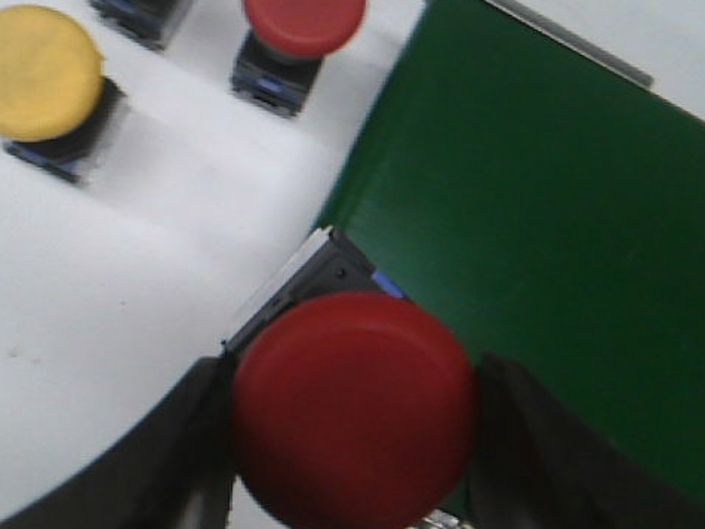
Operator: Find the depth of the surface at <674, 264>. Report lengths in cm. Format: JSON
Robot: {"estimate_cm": 24.1}
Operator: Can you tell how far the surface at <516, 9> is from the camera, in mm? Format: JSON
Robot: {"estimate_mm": 233}
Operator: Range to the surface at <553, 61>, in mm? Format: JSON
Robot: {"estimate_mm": 236}
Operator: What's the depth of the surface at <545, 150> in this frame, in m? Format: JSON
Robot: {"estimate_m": 0.234}
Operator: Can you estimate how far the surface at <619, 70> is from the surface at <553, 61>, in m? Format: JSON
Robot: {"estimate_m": 0.023}
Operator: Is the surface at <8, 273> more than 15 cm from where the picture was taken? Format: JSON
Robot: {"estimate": true}
